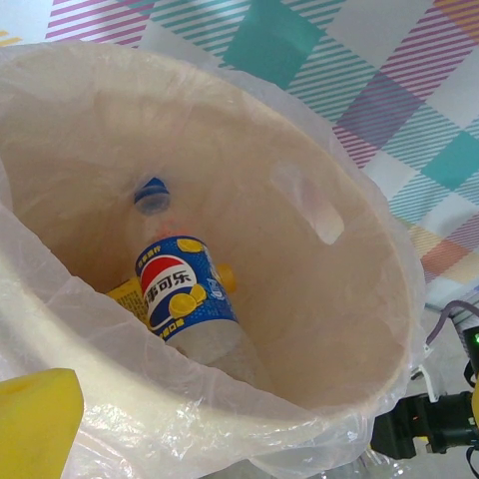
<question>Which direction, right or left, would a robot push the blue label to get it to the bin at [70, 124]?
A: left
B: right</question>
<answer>A</answer>
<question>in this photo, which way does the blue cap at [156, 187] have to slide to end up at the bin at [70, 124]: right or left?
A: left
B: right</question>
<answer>A</answer>
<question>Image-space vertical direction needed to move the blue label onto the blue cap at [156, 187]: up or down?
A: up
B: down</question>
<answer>A</answer>
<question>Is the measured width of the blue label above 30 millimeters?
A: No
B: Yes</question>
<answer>B</answer>
